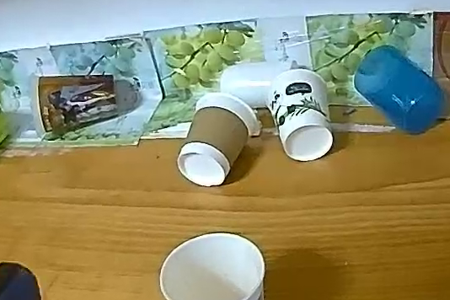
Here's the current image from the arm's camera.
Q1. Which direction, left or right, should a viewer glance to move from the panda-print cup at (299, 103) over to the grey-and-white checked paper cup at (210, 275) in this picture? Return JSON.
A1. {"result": "left"}

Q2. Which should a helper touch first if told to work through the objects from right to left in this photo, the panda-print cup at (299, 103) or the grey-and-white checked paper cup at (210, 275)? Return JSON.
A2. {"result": "the panda-print cup"}

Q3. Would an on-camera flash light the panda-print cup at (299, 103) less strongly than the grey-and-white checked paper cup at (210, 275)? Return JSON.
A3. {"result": "yes"}

